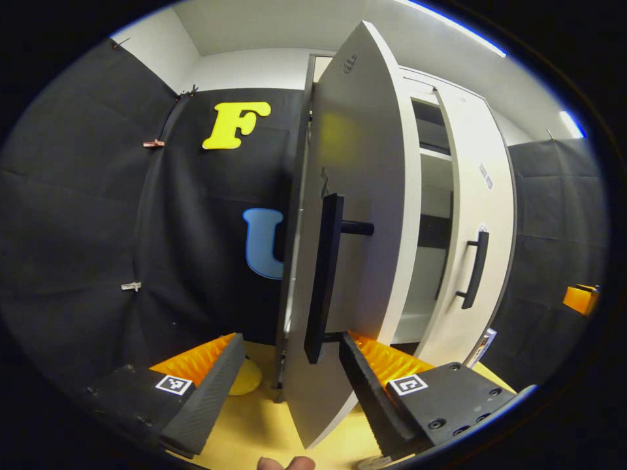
Question: I'm trying to figure out if the surface at 396,199 or the surface at 201,384 is closer to the camera. Which?
Answer: That's the surface at 201,384.

Question: I'm trying to figure out if the surface at 294,211 or the surface at 152,166 is closer to the camera. Which?
Answer: That's the surface at 294,211.

Question: Please tell me the depth of the surface at 161,331 as seen from the camera.
Answer: Depth: 70.2 cm.

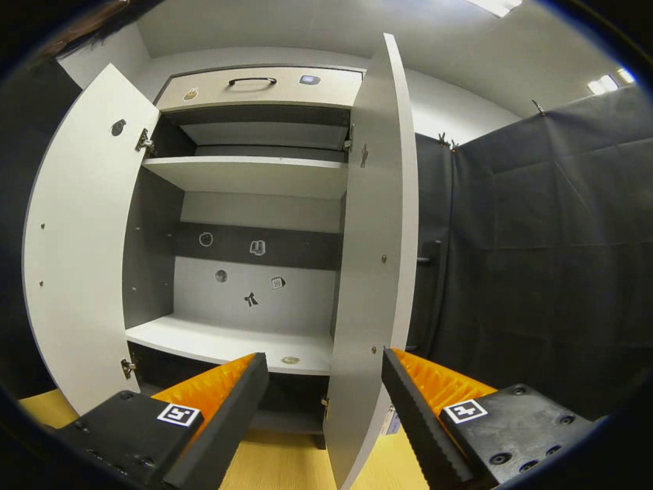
Question: I'm trying to figure out if the surface at 419,139 or the surface at 154,300 is closer to the camera. Which?
Answer: That's the surface at 154,300.

Question: I'm trying to figure out if the surface at 449,192 or the surface at 123,327 is closer to the camera. Which?
Answer: That's the surface at 123,327.

Question: Please tell me the depth of the surface at 312,75 as seen from the camera.
Answer: Depth: 45.4 cm.

